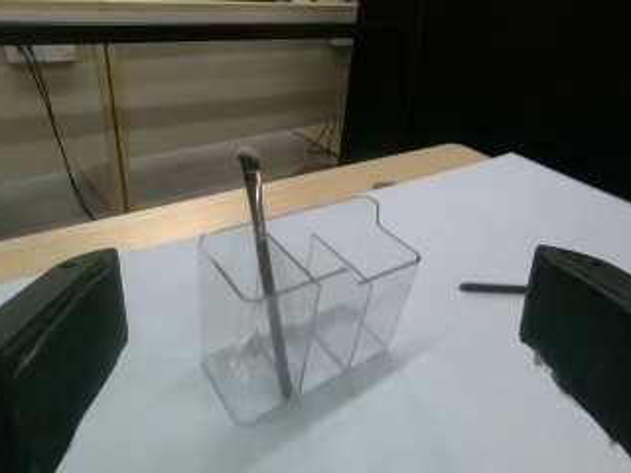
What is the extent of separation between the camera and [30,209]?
5.058 feet

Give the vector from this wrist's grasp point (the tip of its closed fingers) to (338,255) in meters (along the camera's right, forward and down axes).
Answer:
(0.014, 0.161, 0.004)

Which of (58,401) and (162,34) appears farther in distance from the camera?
(162,34)

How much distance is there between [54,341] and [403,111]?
5.307 feet

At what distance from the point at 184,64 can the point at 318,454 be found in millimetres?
1442

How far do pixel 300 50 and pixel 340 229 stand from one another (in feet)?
5.198

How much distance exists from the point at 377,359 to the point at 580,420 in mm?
136

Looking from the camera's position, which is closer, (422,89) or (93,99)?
(93,99)

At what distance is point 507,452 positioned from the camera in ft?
0.875

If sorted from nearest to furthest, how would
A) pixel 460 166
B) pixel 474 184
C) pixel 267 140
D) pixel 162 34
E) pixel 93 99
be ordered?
pixel 474 184, pixel 460 166, pixel 162 34, pixel 93 99, pixel 267 140

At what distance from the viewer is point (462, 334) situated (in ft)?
1.138

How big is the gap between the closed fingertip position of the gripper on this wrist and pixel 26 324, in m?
0.070

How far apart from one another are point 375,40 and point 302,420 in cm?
132.9

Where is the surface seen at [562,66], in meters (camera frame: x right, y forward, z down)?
(0.594, 1.077, -0.412)

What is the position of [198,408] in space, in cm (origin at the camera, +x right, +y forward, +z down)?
(-7.2, 25.6, 10.6)

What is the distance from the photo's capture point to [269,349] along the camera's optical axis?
0.226 meters

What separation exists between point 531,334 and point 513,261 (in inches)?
15.02

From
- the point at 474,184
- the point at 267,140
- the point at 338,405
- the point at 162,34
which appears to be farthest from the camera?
the point at 267,140

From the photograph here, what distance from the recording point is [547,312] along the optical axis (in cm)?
9.0

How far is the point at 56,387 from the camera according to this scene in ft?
0.209

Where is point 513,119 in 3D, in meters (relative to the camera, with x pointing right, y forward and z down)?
(0.541, 1.219, -0.323)

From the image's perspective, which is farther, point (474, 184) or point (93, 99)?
point (93, 99)

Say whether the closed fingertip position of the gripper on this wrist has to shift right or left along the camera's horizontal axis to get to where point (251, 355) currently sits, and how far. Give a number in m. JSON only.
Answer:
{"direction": "left", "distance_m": 0.034}

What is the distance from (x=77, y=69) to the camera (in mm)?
1196

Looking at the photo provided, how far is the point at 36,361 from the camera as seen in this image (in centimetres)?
5.8

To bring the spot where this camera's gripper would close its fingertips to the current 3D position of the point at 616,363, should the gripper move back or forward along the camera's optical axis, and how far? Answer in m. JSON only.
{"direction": "back", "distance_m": 0.039}

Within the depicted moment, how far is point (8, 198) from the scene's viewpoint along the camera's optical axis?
158.2 centimetres
